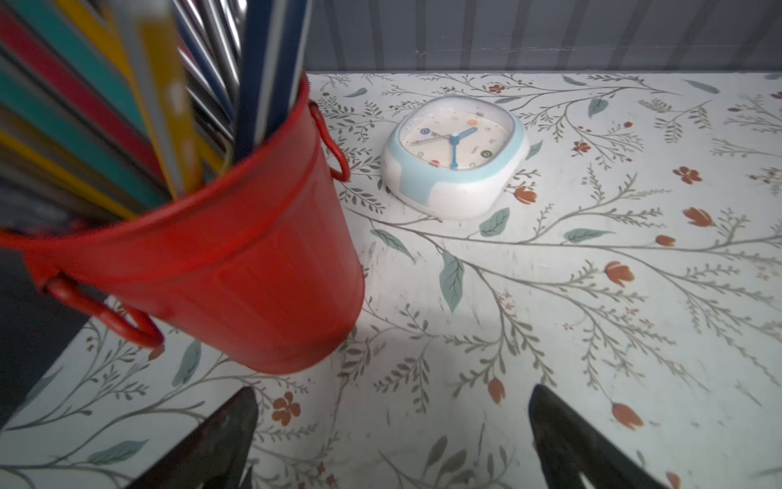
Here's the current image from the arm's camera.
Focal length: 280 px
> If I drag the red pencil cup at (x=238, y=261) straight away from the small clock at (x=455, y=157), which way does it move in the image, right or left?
left
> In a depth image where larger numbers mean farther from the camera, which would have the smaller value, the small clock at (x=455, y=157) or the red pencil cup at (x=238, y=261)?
the red pencil cup
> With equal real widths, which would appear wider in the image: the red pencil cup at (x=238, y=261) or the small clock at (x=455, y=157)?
the red pencil cup
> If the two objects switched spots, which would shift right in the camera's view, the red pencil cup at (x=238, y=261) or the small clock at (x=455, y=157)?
the red pencil cup
